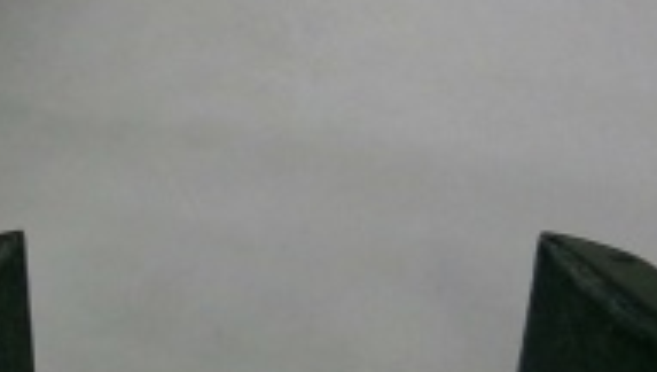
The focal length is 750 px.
Q1. What's the camera depth reading for point (204, 346)?
1) 24.6 centimetres 2) 12.5 centimetres 3) 17.6 centimetres 4) 8.9 centimetres
A1. 2)

Q2. What's the depth to point (500, 146)?
1) 24.2 centimetres 2) 36.1 centimetres 3) 10.9 centimetres 4) 16.3 centimetres
A2. 4)

Q3. Need depth of point (493, 370) from the camera.
1) 25.1 centimetres 2) 12.8 centimetres 3) 49.2 centimetres 4) 6.5 centimetres
A3. 2)

Q4. What's the camera's distance to point (197, 70)?
1) 9.4 centimetres 2) 16.9 centimetres
A4. 2)

Q5. Looking at this photo, is point (8, 105) farther from the camera than point (149, 5)?
1) No 2) Yes
A5. 1)

Q6. Say the depth of point (122, 84).
1) 35.4 centimetres 2) 7.6 centimetres 3) 16.4 centimetres 4) 76.2 centimetres
A6. 3)

Q7. Distance of point (122, 84) relative to point (197, 70)?
1) 2.8 centimetres 2) 1.7 centimetres
A7. 2)

Q8. What is the direct line distance between point (149, 5) and point (500, 146)?
1) 1.3 centimetres 2) 2.4 centimetres 3) 4.7 centimetres 4) 9.0 centimetres
A8. 4)

